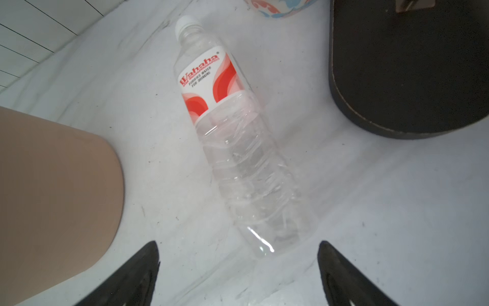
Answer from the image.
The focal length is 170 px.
**Calculate the end-effector-frame translation, excluding approach, that aligns the gripper with the white-capped plastic bottle at (202, 56). (in centimetres) Round it.**
left by 3 and up by 9

**Along the gripper's axis, how far is the white-capped plastic bottle at (202, 56) ahead of the jaws? (in centimetres) Round it. Number only.**
11

